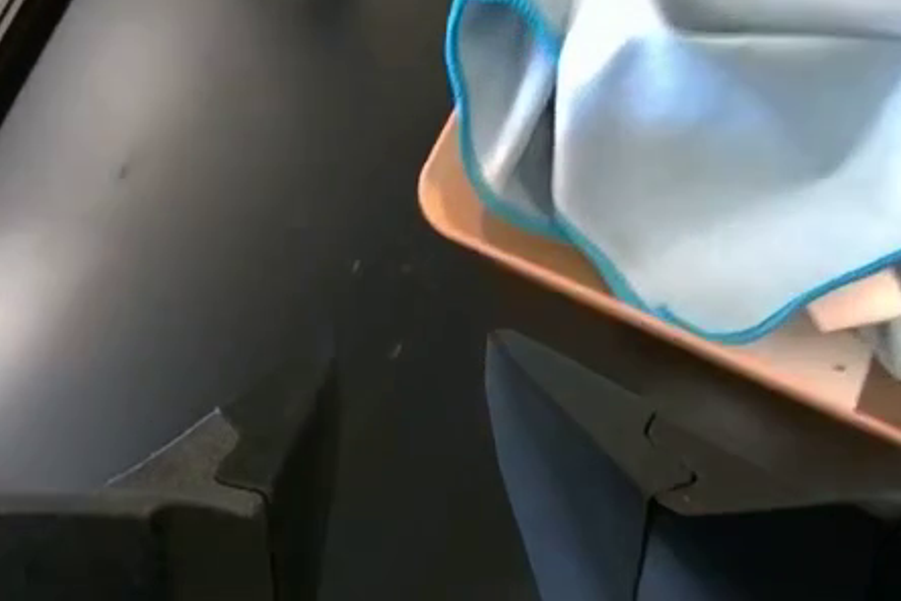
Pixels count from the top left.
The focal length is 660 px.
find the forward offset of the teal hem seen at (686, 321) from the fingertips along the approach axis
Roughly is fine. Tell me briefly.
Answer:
Looks like 3 in.
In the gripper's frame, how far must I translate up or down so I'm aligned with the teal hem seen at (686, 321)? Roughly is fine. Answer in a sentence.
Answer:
Shift 1 in down.
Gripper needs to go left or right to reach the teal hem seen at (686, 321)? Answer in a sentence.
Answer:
Pretty sure it's right.
